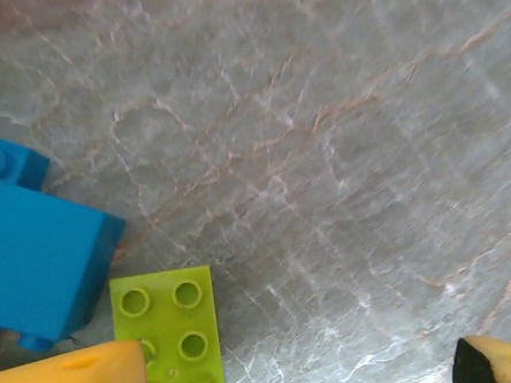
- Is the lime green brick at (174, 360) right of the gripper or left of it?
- Left
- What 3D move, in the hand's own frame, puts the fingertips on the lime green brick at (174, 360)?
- Left 0.037 m, down 0.036 m, forward 0.034 m
